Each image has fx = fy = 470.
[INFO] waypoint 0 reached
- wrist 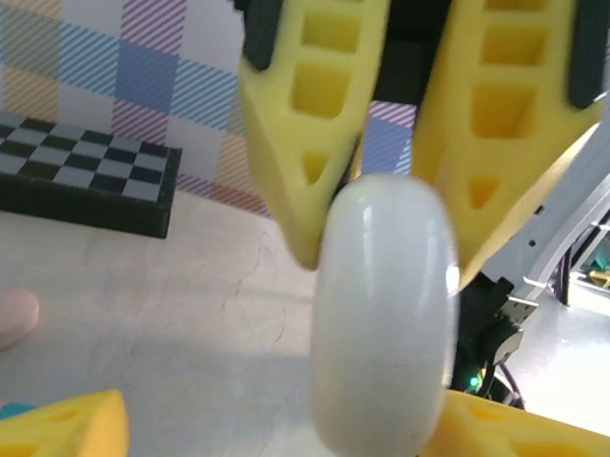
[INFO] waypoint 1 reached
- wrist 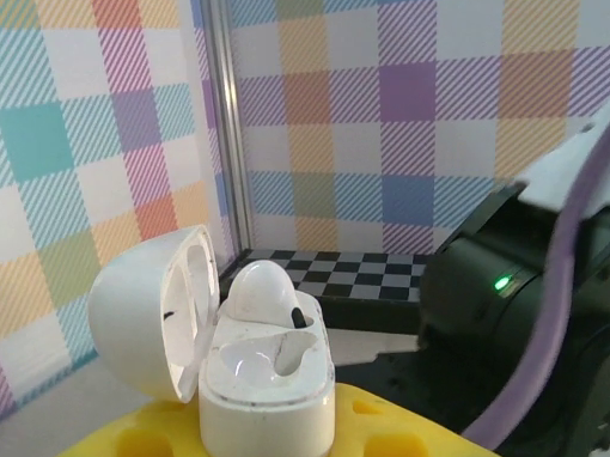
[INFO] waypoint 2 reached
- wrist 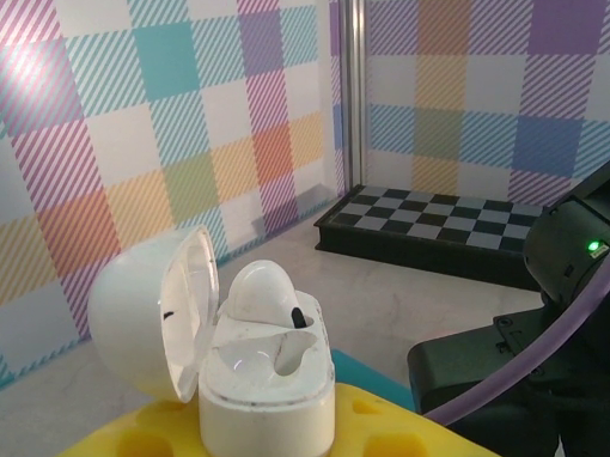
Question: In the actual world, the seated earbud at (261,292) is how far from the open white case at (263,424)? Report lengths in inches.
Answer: 1.2 inches.

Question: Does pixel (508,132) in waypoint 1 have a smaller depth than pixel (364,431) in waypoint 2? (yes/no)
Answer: No.

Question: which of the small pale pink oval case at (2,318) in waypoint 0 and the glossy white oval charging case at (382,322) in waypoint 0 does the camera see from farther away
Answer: The small pale pink oval case.

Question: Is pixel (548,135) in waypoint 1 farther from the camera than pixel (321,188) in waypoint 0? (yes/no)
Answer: Yes.

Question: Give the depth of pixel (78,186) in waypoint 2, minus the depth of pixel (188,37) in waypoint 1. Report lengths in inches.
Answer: -10.3 inches.

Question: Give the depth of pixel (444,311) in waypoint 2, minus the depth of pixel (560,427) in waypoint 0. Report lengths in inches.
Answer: 19.9 inches.

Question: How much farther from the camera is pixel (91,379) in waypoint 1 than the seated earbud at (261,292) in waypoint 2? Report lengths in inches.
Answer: 19.6 inches.

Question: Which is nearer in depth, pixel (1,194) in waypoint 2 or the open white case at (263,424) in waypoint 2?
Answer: The open white case at (263,424) in waypoint 2.

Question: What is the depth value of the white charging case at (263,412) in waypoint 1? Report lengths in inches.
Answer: 2.3 inches.

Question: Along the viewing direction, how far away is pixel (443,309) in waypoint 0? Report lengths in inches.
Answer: 2.5 inches.

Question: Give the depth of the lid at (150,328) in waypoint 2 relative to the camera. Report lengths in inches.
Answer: 2.4 inches.

